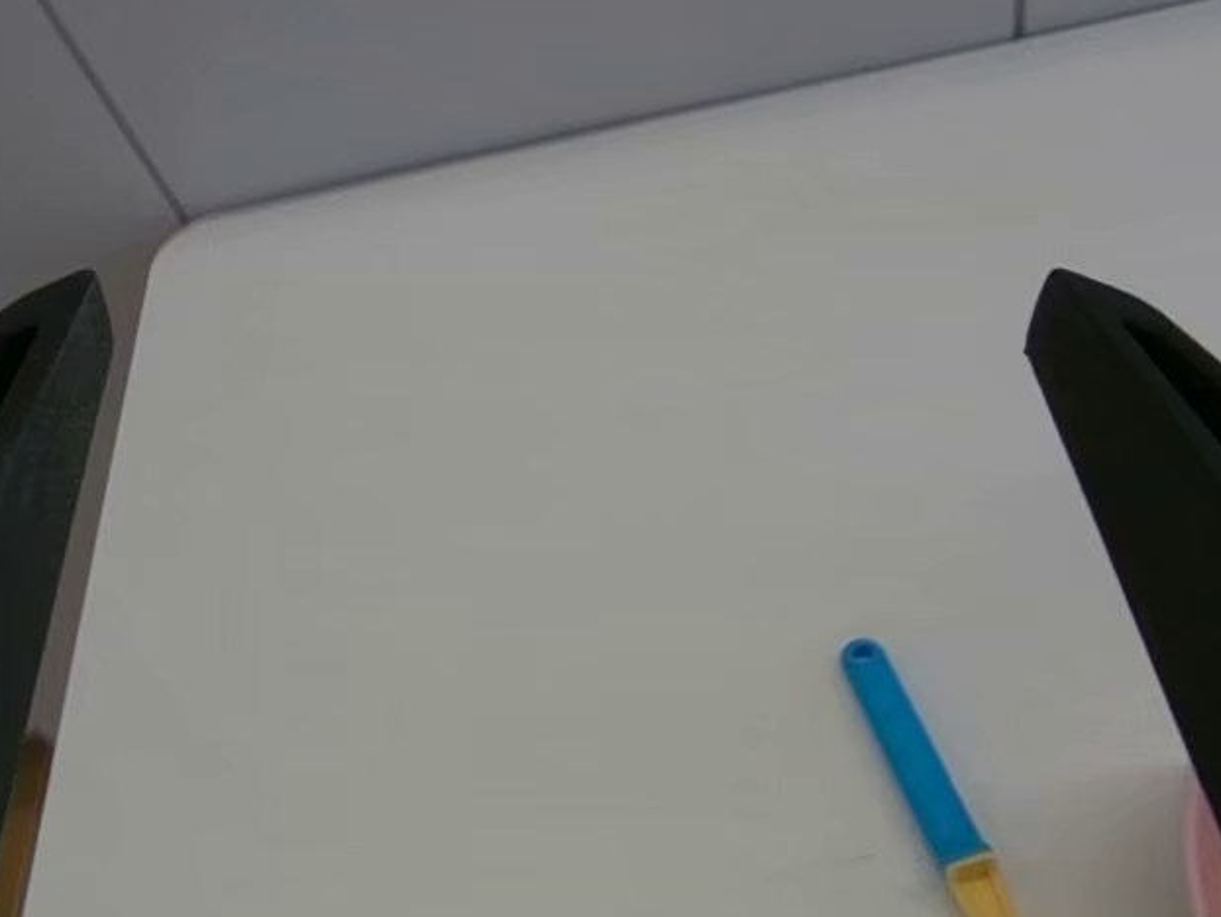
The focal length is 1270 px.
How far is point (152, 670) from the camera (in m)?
0.48
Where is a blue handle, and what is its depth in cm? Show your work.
Position in the image: (896, 723)
Edge pixels: (852, 641), (965, 859)
Span in the image = sqrt((965 - 852)**2 + (859 - 641)**2) = 246 px
Physical span ~ 7.3 cm
Distance from the camera = focal length * physical span / span in the image = 1270 * 7.3 / 246 = 37.7 cm
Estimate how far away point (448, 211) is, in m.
0.59
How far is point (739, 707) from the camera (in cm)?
41.1
